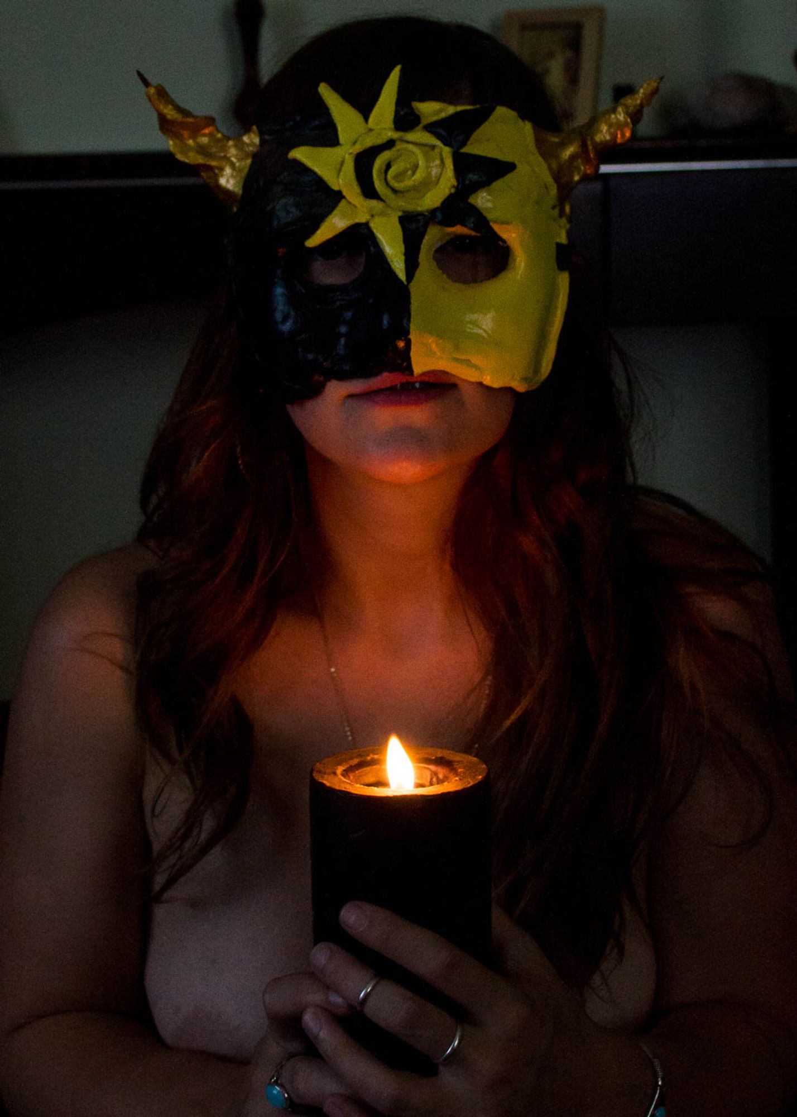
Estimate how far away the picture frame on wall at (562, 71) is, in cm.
192.6
